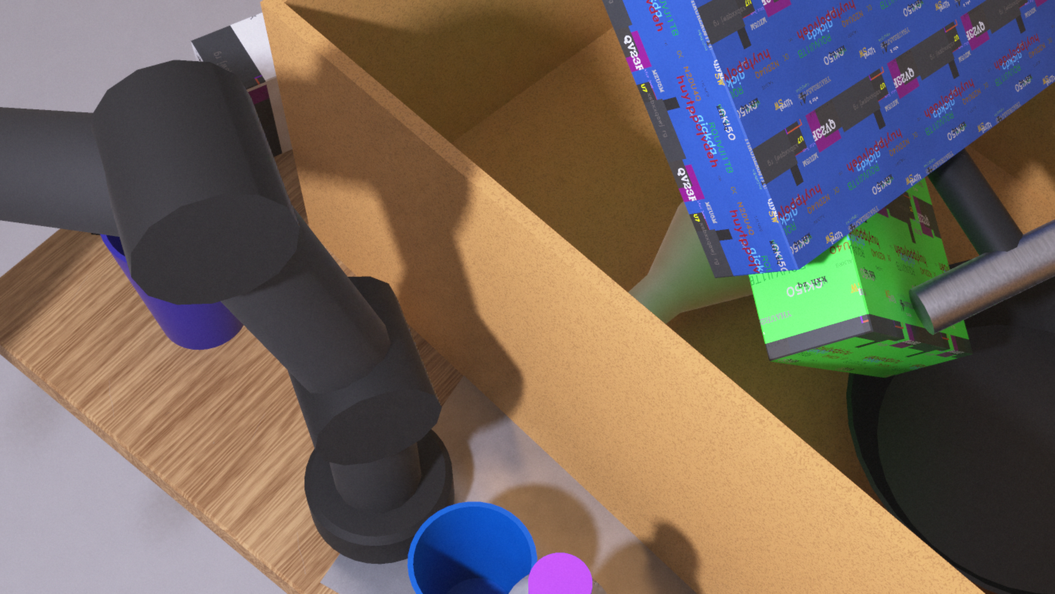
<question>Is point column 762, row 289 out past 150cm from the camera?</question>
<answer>Nope.</answer>
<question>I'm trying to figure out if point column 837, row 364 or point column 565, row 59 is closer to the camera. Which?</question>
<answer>point column 837, row 364</answer>
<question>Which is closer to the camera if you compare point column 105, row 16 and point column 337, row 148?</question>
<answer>point column 337, row 148</answer>
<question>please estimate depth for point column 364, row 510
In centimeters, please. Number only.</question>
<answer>81.0</answer>
